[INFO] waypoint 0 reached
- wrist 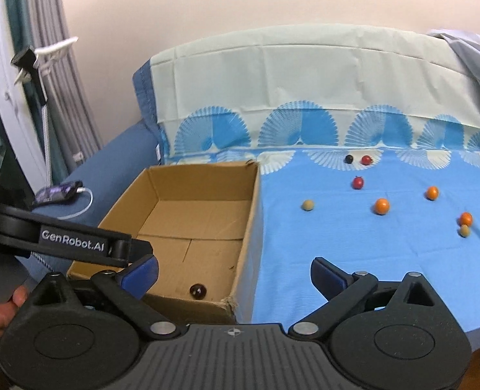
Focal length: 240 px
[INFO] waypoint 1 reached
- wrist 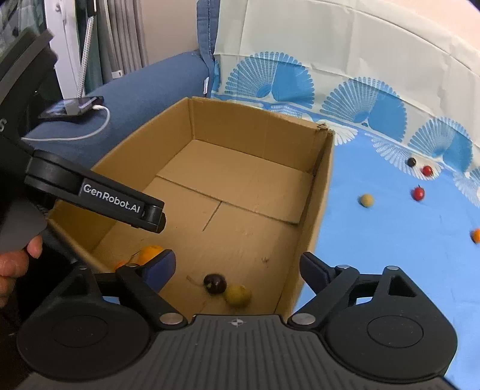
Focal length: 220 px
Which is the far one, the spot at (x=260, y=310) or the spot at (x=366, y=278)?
The spot at (x=260, y=310)
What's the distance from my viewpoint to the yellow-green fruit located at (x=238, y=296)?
242 mm
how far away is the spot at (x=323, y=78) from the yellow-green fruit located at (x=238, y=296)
587 mm
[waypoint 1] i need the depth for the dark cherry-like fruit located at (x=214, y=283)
246 mm
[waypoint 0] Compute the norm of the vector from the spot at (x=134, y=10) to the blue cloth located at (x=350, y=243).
1146 mm
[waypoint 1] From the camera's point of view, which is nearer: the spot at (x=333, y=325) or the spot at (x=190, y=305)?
The spot at (x=333, y=325)
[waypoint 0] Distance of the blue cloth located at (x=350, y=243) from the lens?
449 mm
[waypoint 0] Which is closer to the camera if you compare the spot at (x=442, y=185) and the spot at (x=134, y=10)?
The spot at (x=442, y=185)
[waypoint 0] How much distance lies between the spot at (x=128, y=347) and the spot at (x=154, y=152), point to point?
817 mm
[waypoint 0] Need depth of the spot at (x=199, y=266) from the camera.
435 mm
